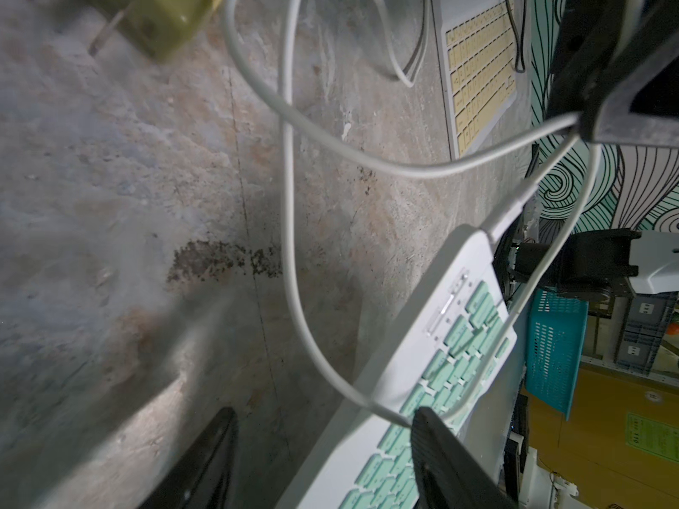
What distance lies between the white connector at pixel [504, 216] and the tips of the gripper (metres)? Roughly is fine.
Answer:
0.10 metres
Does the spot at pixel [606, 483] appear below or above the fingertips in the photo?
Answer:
below
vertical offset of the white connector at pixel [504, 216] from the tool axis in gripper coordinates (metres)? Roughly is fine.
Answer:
up by 0.05 metres
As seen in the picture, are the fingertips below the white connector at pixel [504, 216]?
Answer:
yes
